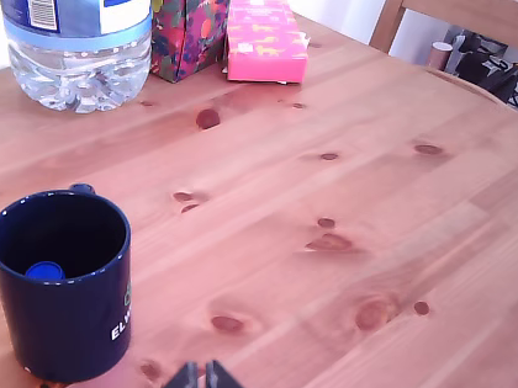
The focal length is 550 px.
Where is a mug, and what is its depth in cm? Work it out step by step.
Location: (59, 242)
Edge pixels: (46, 192), (95, 376)
Apparent size = sqrt((95 - 46)^2 + (376 - 192)^2) = 190 px
True size ≈ 12.0 cm
Depth = focal length * true size / apparent size = 550 * 12.0 / 190 = 34.7 cm
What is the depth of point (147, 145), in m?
0.550
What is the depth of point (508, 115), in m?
0.594
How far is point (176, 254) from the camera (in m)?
0.442
